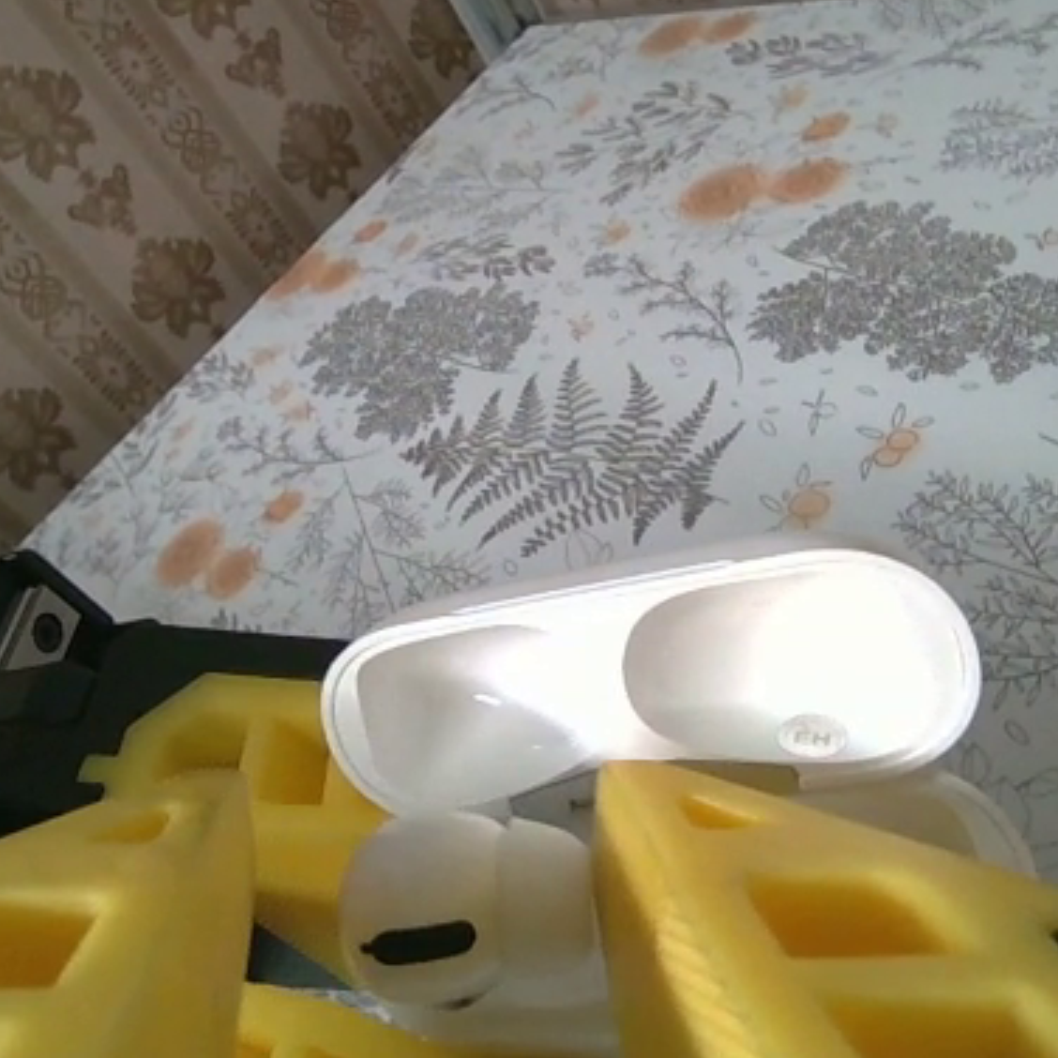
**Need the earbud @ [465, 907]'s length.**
Approximately 0.8 inches.

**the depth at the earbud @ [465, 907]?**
Depth: 3.6 inches.

